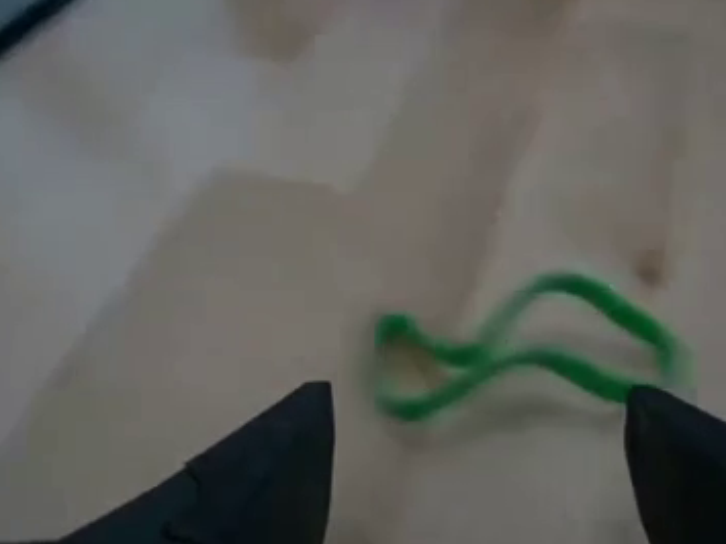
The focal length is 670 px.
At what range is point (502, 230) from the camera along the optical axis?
16.7cm

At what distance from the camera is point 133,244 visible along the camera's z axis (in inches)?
7.21

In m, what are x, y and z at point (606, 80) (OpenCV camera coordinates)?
(0.076, -0.060, 0.204)

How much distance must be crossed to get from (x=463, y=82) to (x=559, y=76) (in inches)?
1.20

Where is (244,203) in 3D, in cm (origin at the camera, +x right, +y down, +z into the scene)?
(-3.2, -1.9, 18.8)

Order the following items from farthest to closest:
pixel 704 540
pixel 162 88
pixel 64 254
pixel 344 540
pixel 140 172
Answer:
pixel 162 88
pixel 140 172
pixel 64 254
pixel 344 540
pixel 704 540

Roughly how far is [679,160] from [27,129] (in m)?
0.206

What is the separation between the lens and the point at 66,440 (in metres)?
0.143

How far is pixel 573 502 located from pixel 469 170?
98mm

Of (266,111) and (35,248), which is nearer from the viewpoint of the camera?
(35,248)

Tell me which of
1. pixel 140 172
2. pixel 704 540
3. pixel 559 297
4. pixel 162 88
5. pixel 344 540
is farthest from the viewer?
pixel 162 88

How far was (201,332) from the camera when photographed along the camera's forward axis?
15.8 centimetres

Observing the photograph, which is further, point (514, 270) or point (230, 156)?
point (230, 156)

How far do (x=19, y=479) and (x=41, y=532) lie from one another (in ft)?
0.047

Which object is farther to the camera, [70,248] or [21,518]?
[70,248]

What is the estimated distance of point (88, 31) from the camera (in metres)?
0.275

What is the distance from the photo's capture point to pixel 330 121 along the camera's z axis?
210mm

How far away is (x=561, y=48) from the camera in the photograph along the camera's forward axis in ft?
0.724

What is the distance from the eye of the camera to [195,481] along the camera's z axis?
0.073m

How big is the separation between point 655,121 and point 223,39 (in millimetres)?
158

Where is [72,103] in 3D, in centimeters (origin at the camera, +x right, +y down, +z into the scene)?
(-10.0, -5.8, 23.8)

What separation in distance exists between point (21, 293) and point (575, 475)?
0.143m

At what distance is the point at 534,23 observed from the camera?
23.4 cm
